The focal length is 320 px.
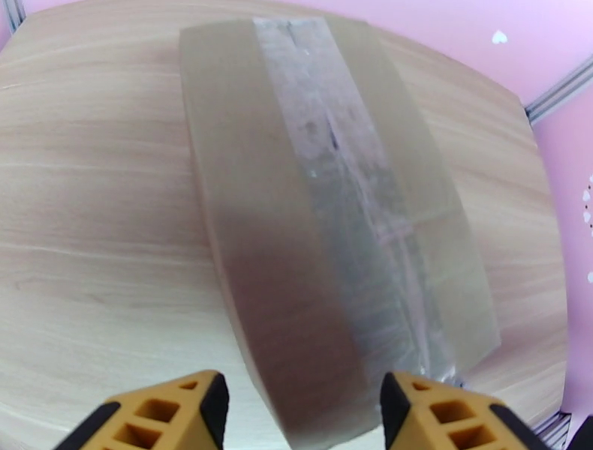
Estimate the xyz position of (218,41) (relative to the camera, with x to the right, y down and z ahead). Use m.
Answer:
(-0.044, -0.104, 0.152)

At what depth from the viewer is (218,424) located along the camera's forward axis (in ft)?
0.26

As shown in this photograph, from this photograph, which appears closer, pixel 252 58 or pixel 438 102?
pixel 252 58

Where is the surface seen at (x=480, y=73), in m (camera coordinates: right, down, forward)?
(0.393, -0.327, 0.524)

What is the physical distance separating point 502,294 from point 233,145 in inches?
16.23

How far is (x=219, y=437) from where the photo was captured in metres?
0.08

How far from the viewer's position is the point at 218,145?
13.5 centimetres

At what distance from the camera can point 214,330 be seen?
260 millimetres

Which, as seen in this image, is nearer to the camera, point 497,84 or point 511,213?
point 511,213

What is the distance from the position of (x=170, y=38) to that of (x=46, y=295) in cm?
34.4

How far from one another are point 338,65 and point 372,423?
188mm

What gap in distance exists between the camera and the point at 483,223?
387mm

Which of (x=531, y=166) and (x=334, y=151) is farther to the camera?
(x=531, y=166)

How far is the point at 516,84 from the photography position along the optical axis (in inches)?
20.81

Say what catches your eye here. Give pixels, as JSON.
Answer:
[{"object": "express box", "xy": [335, 222]}]

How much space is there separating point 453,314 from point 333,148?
0.338 feet

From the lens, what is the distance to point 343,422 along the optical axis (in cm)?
11.2

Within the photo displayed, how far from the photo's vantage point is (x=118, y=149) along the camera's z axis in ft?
0.92
